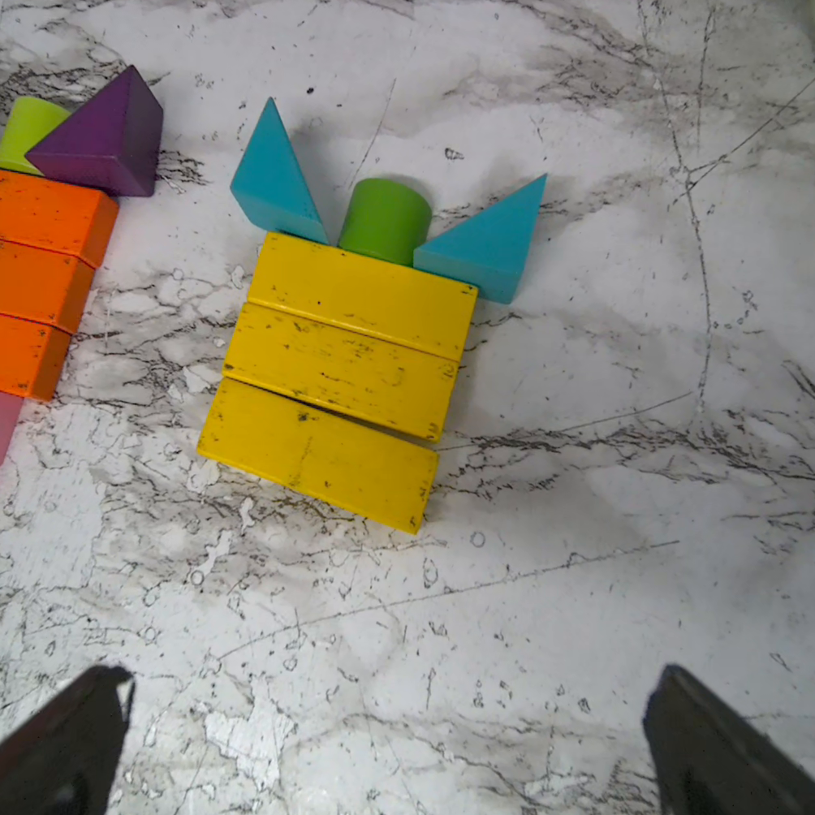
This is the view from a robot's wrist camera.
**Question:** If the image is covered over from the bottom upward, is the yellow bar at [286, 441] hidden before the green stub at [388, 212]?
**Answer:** yes

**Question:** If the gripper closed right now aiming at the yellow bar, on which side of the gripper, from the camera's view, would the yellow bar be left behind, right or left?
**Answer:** left

